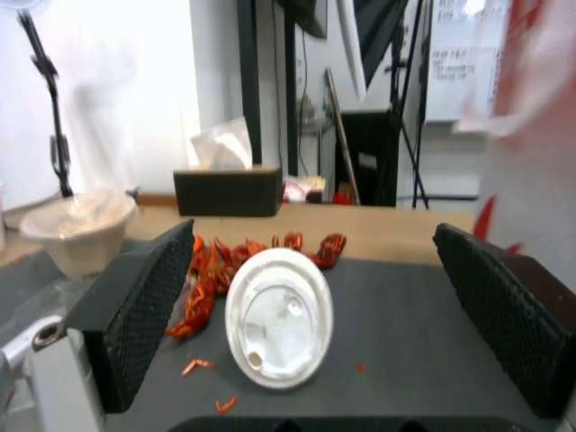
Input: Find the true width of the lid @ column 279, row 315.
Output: 9.0 centimeters
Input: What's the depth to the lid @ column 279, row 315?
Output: 23.4 centimeters
